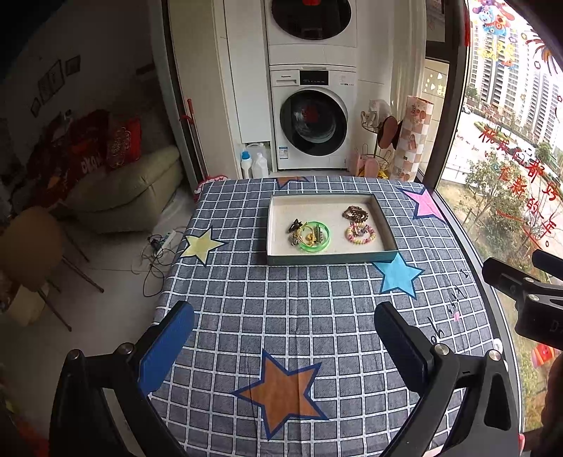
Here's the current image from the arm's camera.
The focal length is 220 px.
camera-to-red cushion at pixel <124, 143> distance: 117.8 centimetres
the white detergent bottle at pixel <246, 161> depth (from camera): 150.0 centimetres
